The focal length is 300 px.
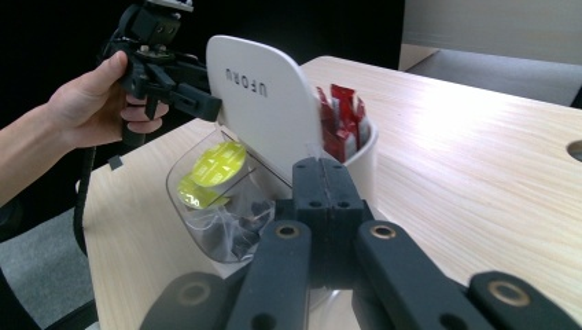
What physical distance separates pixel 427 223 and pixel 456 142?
14.6cm

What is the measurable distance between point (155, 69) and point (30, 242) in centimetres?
166.8

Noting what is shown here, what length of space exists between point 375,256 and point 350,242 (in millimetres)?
19

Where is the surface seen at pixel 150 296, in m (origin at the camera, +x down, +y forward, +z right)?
(0.137, 0.308, -0.146)

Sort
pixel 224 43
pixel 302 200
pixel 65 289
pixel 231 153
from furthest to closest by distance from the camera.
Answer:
pixel 65 289, pixel 231 153, pixel 224 43, pixel 302 200

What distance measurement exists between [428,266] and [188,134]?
0.56 m

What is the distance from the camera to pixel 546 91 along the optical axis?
139.2cm

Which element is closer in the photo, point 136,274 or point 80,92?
point 80,92

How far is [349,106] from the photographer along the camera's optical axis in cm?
21.5

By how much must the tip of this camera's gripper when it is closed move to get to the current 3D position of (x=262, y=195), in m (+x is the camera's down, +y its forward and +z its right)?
(0.023, 0.166, -0.035)

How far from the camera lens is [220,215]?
242mm

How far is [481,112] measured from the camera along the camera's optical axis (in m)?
0.43

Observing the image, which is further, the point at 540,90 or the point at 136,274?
the point at 540,90

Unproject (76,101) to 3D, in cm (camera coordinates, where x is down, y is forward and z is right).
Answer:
(-6.0, 27.8, -20.1)

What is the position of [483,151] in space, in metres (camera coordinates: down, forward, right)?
(-0.016, 0.367, 0.240)

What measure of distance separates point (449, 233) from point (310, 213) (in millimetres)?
266

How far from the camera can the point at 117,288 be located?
325 millimetres

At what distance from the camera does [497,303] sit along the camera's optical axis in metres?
0.05

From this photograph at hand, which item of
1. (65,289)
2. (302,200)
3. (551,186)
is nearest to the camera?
(302,200)

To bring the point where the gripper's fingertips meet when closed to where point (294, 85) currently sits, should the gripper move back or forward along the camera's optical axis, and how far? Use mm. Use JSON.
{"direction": "forward", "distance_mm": 54}

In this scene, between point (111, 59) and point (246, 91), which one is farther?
point (111, 59)

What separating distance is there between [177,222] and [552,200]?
1.375 ft

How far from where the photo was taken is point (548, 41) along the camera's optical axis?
1.25 m

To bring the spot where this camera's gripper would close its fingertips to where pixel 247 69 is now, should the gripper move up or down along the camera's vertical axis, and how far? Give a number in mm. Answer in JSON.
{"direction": "up", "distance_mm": 71}

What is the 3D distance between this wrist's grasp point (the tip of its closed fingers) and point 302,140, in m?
0.07

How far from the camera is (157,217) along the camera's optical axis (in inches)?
15.76

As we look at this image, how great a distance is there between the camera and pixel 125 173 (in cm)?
50.5
